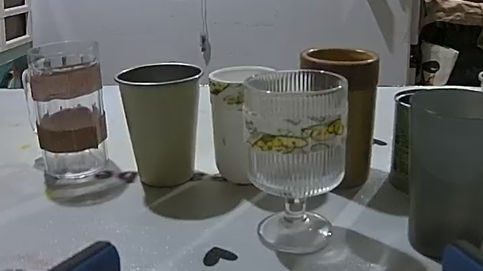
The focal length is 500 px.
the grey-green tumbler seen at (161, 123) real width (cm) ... 6.3
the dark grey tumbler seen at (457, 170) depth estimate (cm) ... 30.7
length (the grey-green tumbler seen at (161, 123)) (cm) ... 12.1
